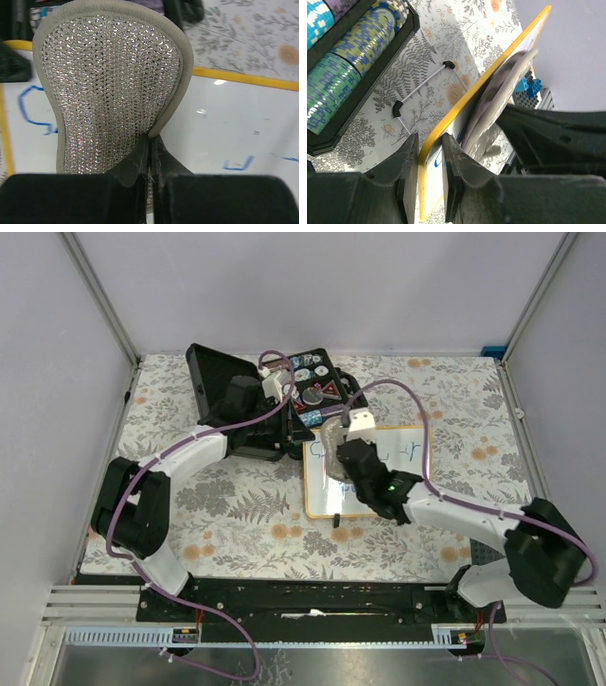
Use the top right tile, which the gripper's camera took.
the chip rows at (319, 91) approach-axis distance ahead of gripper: 0.044 meters
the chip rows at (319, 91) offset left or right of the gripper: 0.097 meters left
